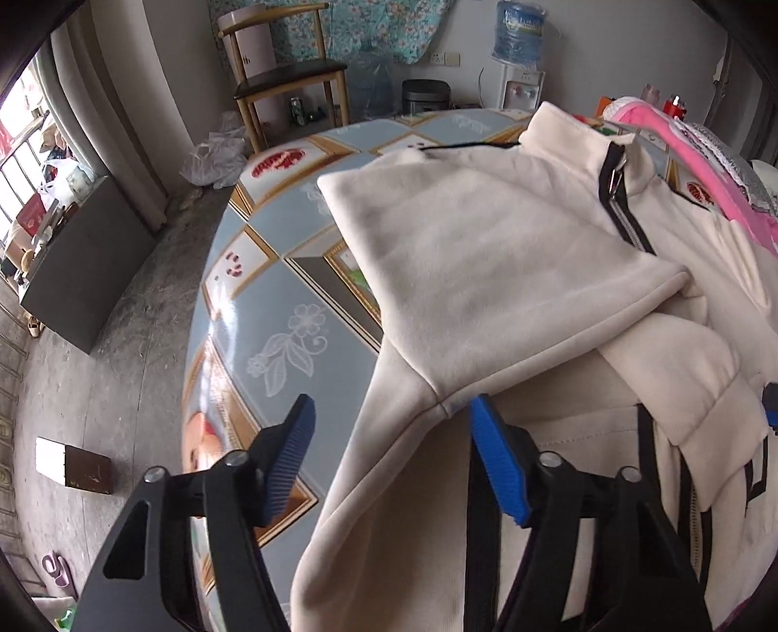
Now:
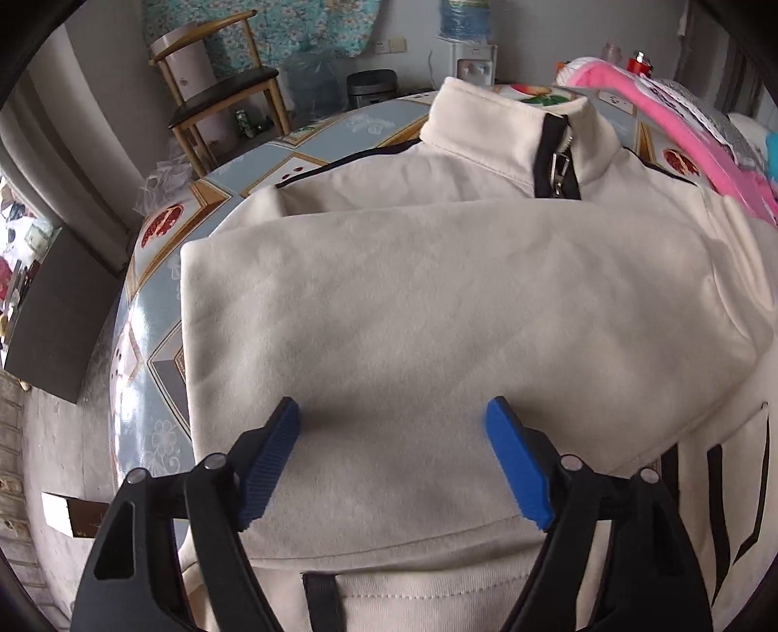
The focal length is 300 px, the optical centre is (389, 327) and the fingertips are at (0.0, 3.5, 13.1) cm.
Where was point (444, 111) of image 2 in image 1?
[541, 126]
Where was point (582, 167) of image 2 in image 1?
[630, 183]
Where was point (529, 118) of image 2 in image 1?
[600, 143]
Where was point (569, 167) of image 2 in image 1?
[621, 181]
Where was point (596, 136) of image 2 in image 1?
[640, 163]
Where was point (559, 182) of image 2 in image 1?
[615, 190]
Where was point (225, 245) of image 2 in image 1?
[388, 173]
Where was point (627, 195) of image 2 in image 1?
[659, 209]
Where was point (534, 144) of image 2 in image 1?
[601, 161]
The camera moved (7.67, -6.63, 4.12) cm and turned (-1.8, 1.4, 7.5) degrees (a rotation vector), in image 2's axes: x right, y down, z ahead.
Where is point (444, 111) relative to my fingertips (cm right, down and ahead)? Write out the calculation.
Same point in image 1: (541, 126)
Lens distortion: too large to triangulate
Depth by eye ≈ 17.1 cm
Right of the camera ≈ 4.0 cm
Down from the camera ≈ -15.5 cm
Offset = (right, down, depth) - fingertips = (4.0, -15.5, 17.1) - (0.0, 3.5, 13.1) = (4.0, -19.0, 4.0) cm
Would the fingertips close on that exact spot? no
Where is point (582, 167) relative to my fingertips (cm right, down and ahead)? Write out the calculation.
Same point in image 1: (630, 183)
Lens distortion: too large to triangulate
Depth by eye ≈ 15.9 cm
Right of the camera ≈ 14.0 cm
Down from the camera ≈ -11.5 cm
Offset = (right, down, depth) - fingertips = (14.0, -11.5, 15.9) - (0.0, 3.5, 13.1) = (14.0, -15.0, 2.8) cm
Would the fingertips close on that exact spot? no
